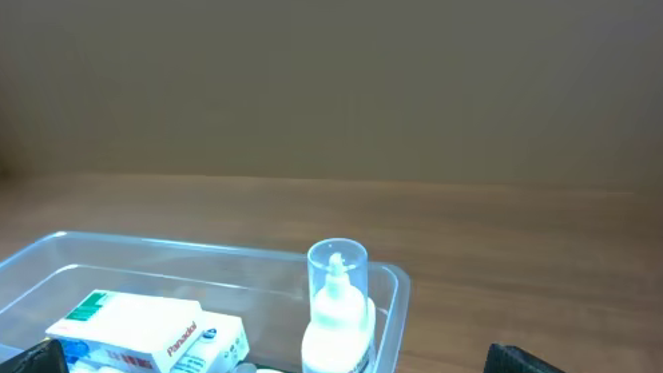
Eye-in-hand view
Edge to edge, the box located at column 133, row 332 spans 0.058 m.
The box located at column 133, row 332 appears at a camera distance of 0.304 m.
